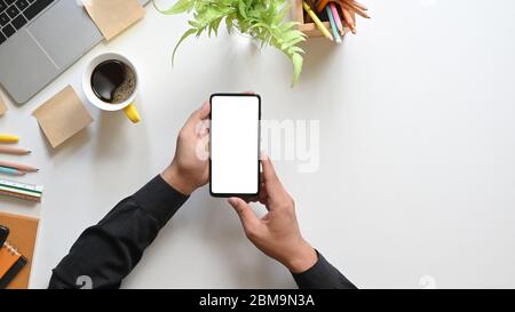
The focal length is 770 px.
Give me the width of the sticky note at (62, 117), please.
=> 7.1 cm
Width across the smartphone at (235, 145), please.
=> 7.5 cm
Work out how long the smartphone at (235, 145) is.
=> 15.6 cm
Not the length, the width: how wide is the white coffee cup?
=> 8.7 cm
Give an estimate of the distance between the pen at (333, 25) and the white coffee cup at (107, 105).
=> 37.2 cm
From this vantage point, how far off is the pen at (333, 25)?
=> 118.0 cm
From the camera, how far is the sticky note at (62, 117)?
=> 125.0 cm
